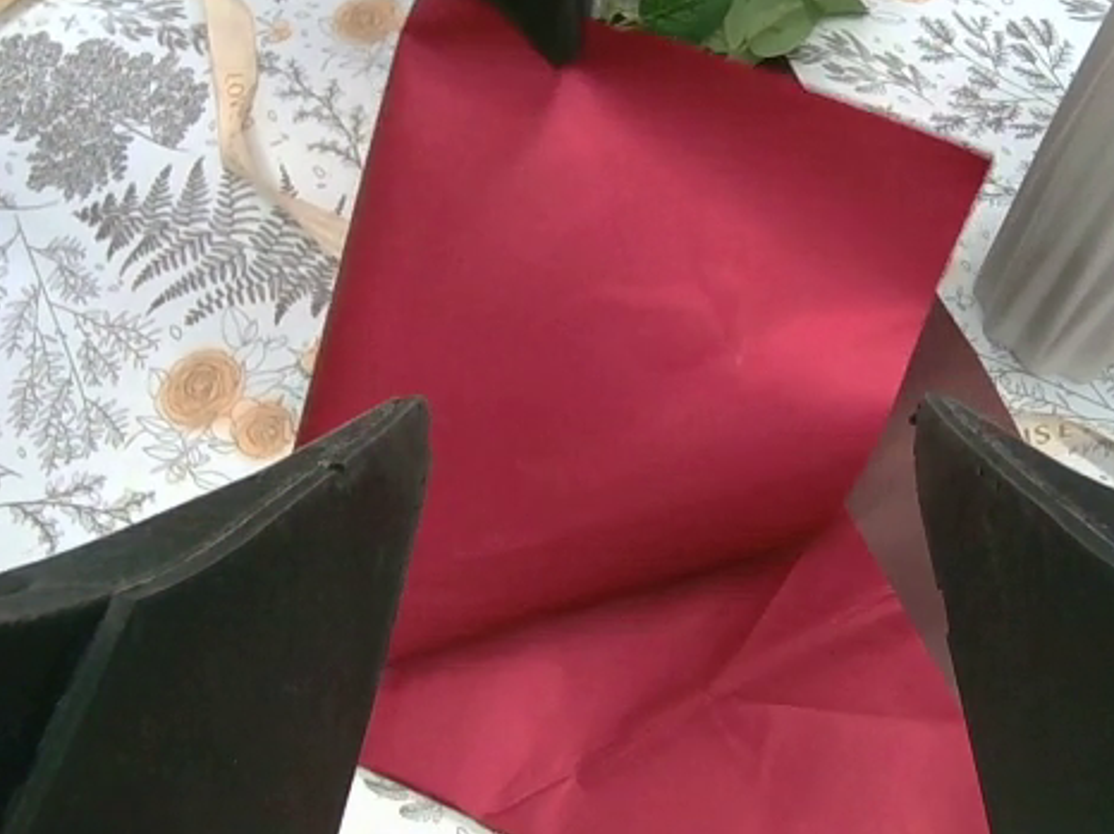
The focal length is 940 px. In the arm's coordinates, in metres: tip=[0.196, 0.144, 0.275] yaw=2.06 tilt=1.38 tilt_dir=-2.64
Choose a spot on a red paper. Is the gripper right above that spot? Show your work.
Red paper: at (646, 266)
Going straight down, the gripper lands at: (702, 647)
Gap right in the image: about -0.016 m
Gap up in the image: about 0.105 m
Image right, in the arm's axes = (cos(yaw), sin(yaw)) = (cos(2.06), sin(2.06)) = (-0.470, 0.883)
Image up, in the arm's axes = (-sin(yaw), cos(yaw)) = (-0.883, -0.470)
Move = gap right * image right + gap up * image up = -0.016 * (-0.470, 0.883) + 0.105 * (-0.883, -0.470) = (-0.085, -0.063) m
Goal = tip + move = (0.196, 0.144) + (-0.085, -0.063) = (0.111, 0.081) m
Distance to move = sqrt((-0.085)^2 + (-0.063)^2) = 0.106 m
Lined up (within 0.02 m)? 0.106 >= 0.02, so no
